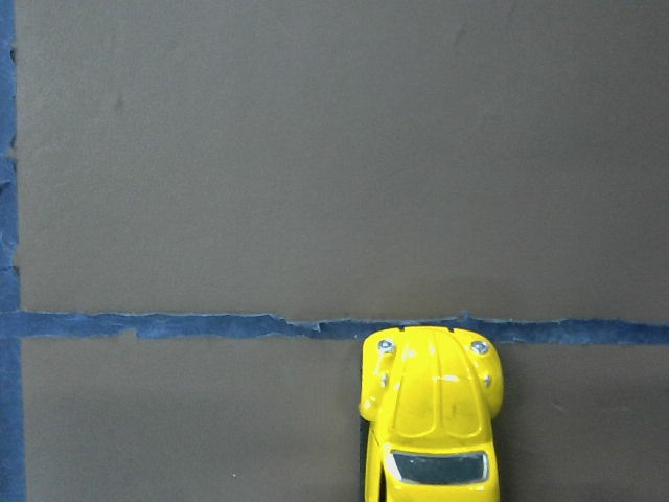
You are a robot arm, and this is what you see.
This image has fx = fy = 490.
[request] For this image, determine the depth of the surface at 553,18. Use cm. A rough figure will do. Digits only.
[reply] 18
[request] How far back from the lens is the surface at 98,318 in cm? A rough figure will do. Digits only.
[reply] 18
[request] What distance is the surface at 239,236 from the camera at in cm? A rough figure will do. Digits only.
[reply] 18
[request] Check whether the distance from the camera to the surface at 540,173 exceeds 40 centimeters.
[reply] no
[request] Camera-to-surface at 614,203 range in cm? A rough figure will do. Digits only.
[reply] 18
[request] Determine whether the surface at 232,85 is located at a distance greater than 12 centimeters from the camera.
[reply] yes
